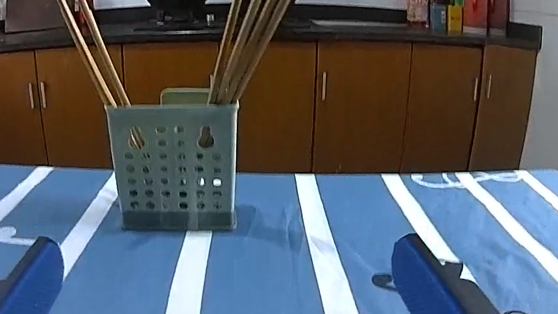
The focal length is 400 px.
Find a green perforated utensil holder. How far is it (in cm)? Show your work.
Location: (174, 183)
Opposite edges: (113, 163), (235, 163)
Apparent size = 235 - 113 = 122 px
Physical size ≈ 12.9 cm
Distance = focal length · physical size / apparent size = 400 · 12.9 / 122 = 42.3 cm
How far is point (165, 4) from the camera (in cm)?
166.3
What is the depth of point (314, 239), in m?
0.415
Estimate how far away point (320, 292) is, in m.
0.331
